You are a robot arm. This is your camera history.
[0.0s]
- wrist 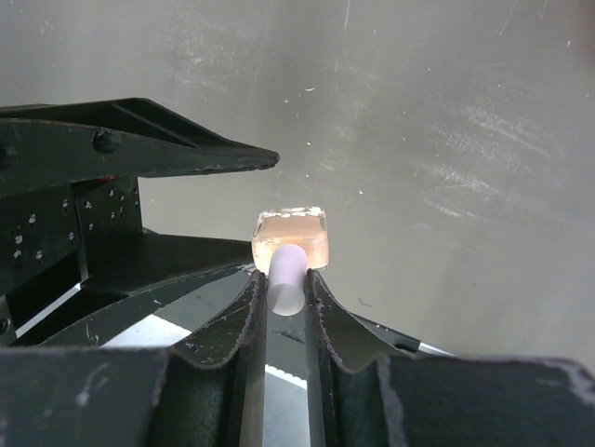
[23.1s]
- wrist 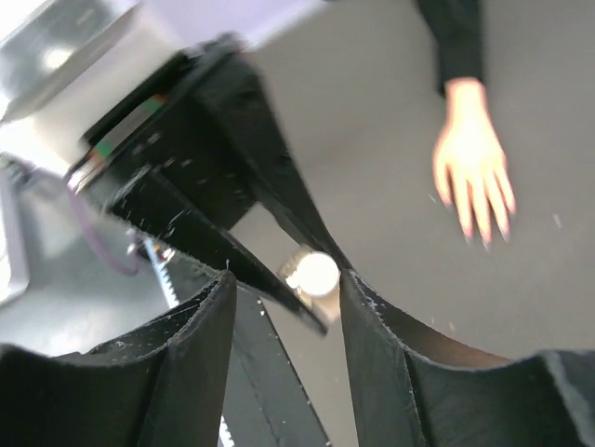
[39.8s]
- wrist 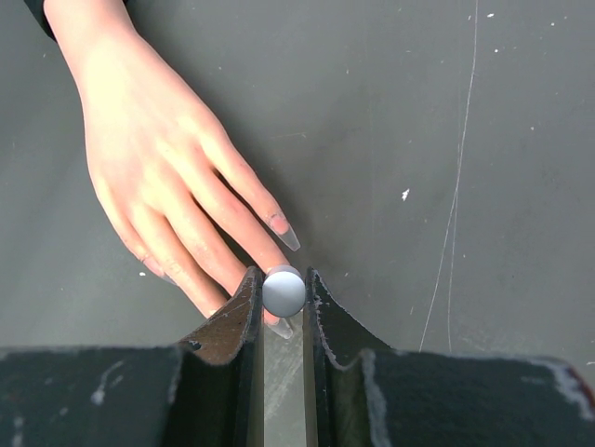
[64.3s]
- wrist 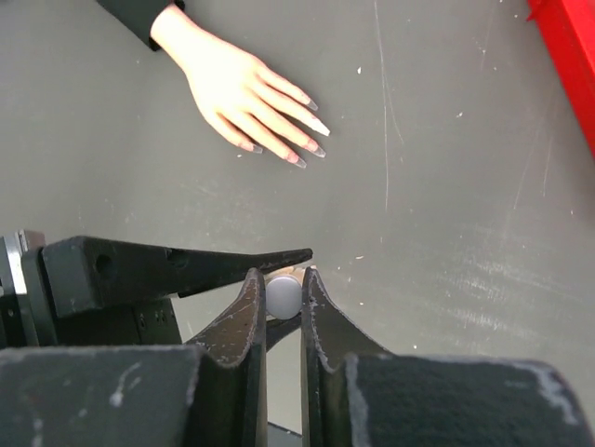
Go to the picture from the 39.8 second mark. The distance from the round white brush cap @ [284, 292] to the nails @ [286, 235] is 61 millimetres.
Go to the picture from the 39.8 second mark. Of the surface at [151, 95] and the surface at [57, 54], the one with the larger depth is the surface at [57, 54].
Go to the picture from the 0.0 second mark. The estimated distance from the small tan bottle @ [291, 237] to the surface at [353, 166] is 204 millimetres.
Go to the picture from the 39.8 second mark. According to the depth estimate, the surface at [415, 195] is 190 millimetres from the camera.
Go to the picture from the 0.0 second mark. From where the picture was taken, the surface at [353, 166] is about 349 millimetres away.
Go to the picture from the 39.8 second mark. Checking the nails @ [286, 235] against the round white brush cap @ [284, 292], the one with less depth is the round white brush cap.
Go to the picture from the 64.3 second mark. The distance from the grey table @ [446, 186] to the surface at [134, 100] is 382 millimetres.
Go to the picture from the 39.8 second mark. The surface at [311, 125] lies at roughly 208 millimetres from the camera.
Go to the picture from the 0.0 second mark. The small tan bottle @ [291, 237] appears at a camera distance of 163 millimetres.
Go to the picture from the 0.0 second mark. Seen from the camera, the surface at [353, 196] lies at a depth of 360 millimetres.
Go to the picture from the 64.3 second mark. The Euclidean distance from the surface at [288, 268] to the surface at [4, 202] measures 515 millimetres.
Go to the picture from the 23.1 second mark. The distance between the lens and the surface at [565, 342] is 438 millimetres.
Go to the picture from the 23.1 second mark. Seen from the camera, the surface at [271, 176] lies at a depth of 146 millimetres.
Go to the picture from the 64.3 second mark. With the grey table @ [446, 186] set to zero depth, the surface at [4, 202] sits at 132 millimetres.
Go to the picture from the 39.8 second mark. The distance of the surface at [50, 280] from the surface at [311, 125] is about 196 millimetres.
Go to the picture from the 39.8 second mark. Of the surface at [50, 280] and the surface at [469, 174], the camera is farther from the surface at [50, 280].
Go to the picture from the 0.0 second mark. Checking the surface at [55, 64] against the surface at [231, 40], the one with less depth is the surface at [231, 40].
